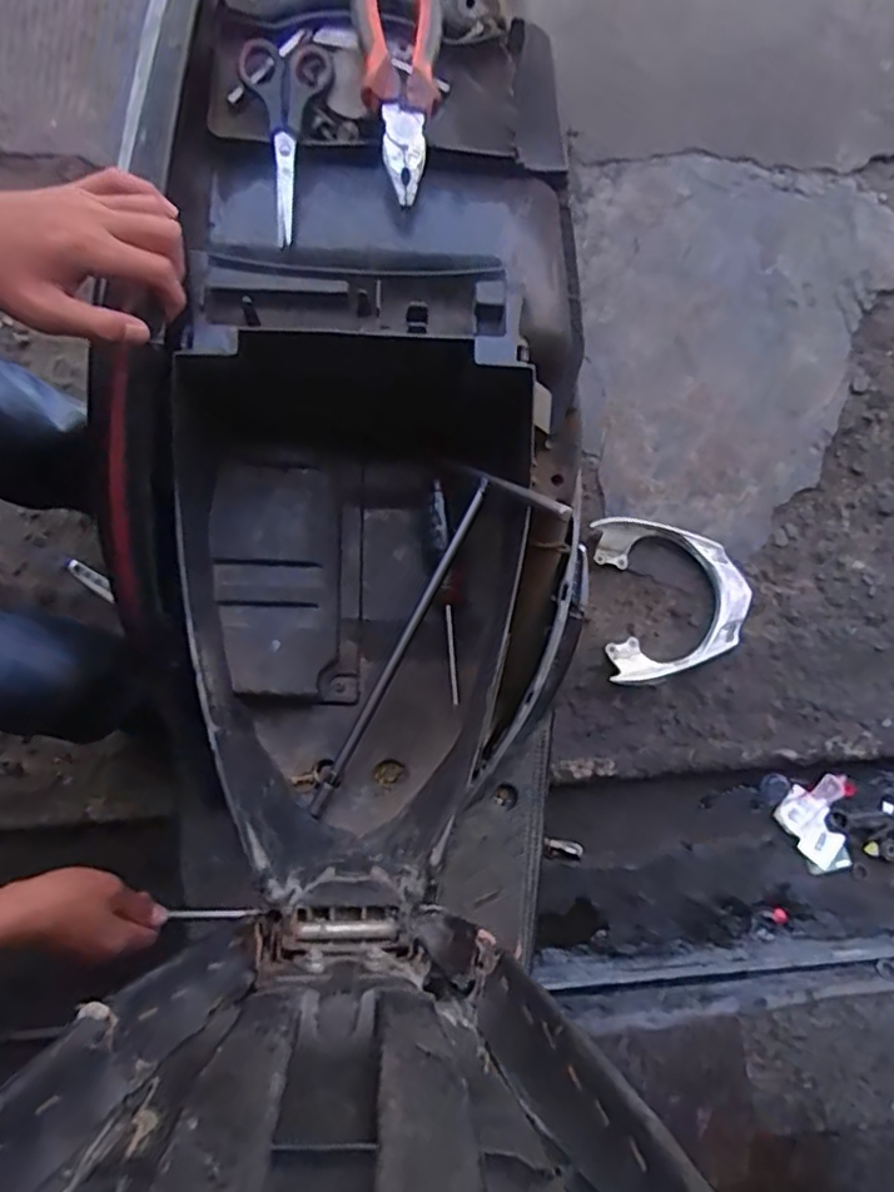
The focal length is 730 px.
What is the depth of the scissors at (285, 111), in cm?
48.5
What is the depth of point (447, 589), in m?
0.587
